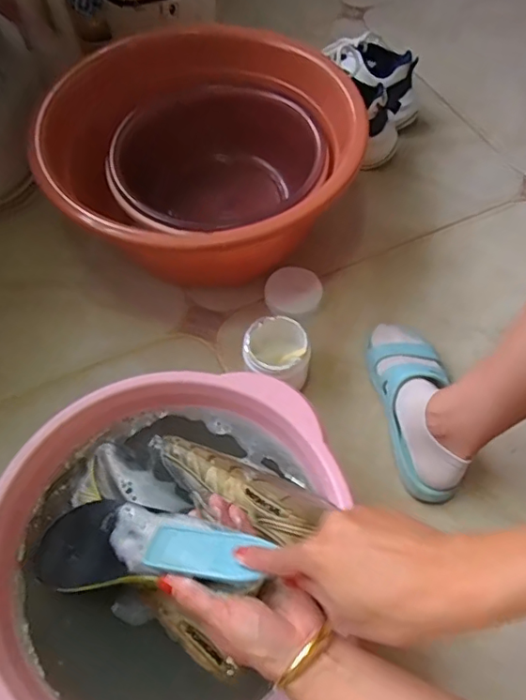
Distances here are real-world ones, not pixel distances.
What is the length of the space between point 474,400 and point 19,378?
622 mm

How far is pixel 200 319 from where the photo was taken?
2.613 feet

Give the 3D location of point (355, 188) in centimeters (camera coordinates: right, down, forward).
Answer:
(14.9, -26.1, 87.1)

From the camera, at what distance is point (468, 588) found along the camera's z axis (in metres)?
0.293

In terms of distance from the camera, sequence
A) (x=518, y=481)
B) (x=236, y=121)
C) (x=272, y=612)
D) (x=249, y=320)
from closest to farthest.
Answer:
1. (x=272, y=612)
2. (x=518, y=481)
3. (x=249, y=320)
4. (x=236, y=121)

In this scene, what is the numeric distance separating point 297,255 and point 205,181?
25.3 cm

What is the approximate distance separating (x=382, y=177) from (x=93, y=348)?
0.543 metres

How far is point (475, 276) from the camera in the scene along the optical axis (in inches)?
32.27

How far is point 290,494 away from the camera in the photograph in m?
0.486

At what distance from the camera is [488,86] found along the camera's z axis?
1.084 meters

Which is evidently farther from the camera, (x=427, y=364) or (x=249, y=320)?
(x=249, y=320)

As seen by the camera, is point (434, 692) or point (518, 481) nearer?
point (434, 692)

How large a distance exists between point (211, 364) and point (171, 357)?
0.062m

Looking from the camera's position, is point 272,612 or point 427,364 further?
point 427,364

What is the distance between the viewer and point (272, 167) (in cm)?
90.7

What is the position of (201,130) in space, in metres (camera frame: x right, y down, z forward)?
(-0.102, -0.365, 0.899)

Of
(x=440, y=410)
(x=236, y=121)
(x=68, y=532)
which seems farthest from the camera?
(x=236, y=121)

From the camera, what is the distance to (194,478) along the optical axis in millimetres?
537

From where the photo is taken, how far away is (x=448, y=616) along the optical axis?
291 mm

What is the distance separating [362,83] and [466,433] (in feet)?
2.078

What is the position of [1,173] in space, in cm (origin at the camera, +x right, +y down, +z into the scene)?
(-38.6, -26.1, 79.6)

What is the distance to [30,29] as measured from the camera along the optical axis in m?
0.954

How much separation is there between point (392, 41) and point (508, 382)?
3.166ft
